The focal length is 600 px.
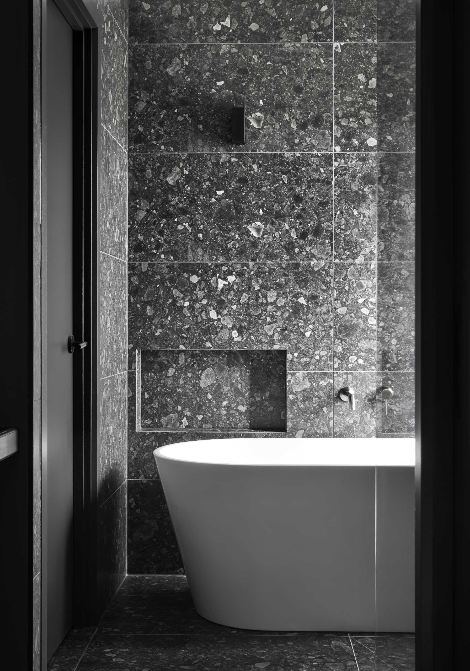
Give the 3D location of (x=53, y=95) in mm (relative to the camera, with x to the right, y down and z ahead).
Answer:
(-679, -900, 2244)

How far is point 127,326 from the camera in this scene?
319cm

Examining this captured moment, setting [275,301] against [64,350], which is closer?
[64,350]

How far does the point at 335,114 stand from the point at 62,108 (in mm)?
1462

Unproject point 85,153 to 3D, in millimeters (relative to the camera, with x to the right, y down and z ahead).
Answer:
(-631, -764, 2523)

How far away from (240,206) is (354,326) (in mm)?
870

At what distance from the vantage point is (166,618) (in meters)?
2.59

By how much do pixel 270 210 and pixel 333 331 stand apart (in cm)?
72

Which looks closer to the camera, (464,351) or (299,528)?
(464,351)

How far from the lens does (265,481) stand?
2.33m

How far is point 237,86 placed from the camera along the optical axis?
316 cm

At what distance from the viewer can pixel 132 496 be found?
3.14m

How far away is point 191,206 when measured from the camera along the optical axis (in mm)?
3170

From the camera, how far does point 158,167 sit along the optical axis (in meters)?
3.17

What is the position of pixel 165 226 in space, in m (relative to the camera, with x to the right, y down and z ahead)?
(-0.37, -0.58, 3.17)

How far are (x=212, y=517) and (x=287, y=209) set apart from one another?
1.63m

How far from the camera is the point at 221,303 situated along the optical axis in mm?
3166

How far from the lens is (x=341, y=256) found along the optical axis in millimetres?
3146

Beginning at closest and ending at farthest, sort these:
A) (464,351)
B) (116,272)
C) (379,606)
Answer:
(464,351) < (379,606) < (116,272)

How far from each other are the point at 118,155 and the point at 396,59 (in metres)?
1.91

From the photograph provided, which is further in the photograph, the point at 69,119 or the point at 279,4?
the point at 279,4

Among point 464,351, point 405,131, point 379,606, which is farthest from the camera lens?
point 379,606

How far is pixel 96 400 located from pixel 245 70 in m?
1.90
